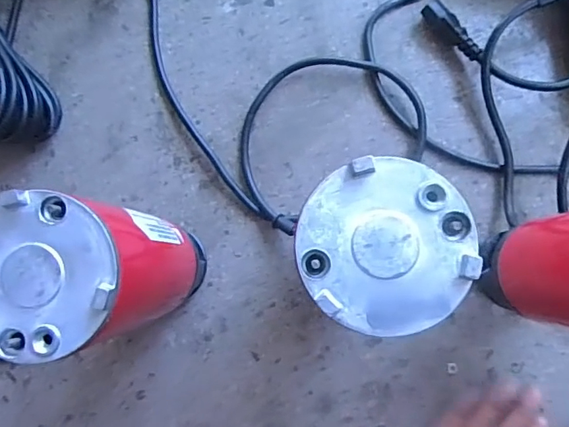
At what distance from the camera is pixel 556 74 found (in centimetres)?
45.6

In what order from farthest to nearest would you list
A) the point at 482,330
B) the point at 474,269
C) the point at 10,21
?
1. the point at 10,21
2. the point at 482,330
3. the point at 474,269

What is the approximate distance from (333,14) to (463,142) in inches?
6.70

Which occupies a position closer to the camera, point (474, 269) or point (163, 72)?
point (474, 269)

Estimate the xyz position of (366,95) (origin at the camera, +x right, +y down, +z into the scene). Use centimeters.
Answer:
(7.4, -10.9, 45.7)

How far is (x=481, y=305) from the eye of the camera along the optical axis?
432mm

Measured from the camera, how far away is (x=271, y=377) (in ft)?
1.44

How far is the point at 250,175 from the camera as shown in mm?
453

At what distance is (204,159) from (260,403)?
22.3 cm

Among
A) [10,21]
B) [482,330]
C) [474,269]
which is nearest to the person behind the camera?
[474,269]

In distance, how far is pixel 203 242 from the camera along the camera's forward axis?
0.45 metres

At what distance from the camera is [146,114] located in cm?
46.7

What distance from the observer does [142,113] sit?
46.7 centimetres

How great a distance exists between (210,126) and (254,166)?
0.186 ft

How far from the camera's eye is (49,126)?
0.46 metres

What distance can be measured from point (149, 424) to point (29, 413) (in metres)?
0.11

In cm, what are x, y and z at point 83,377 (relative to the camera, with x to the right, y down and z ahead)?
(-18.0, 14.6, 44.2)

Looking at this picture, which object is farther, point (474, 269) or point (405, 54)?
point (405, 54)

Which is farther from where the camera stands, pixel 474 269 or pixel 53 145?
pixel 53 145

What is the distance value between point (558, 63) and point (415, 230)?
1.114 feet

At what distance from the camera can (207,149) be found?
0.46 m

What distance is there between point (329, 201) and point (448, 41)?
315 mm

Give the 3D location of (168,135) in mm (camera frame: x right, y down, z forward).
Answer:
(-111, -74, 465)
